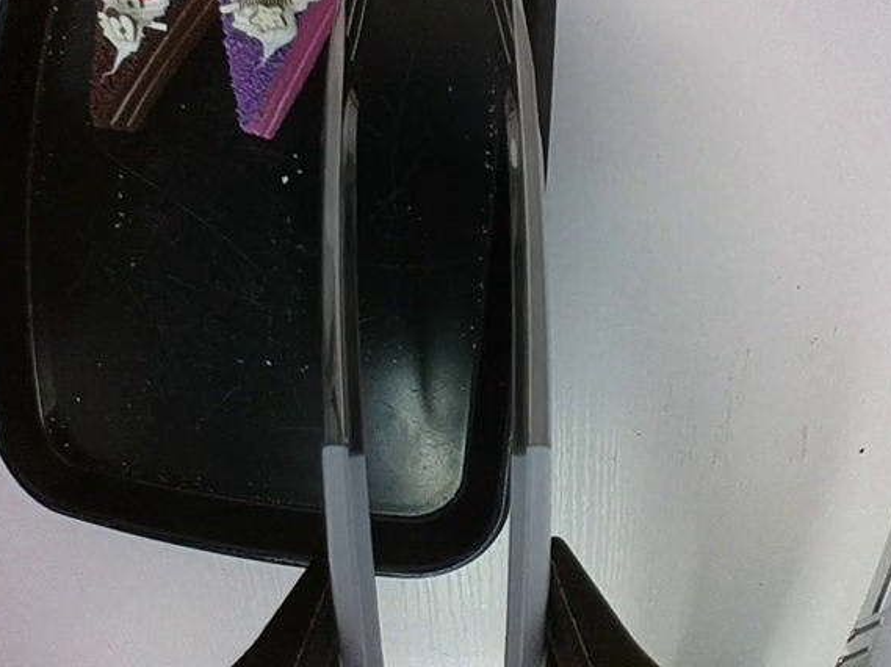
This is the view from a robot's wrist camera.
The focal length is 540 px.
Which way should the wrist camera pan, right or left, to push the purple wedge cake at <271, 25> out of the image soonest?
Options: left | right
right
If I tell someone standing where the camera is to look right of the purple wedge cake at <271, 25> to find the brown wedge cake at <129, 32>, is that correct advice?
Options: yes | no
no
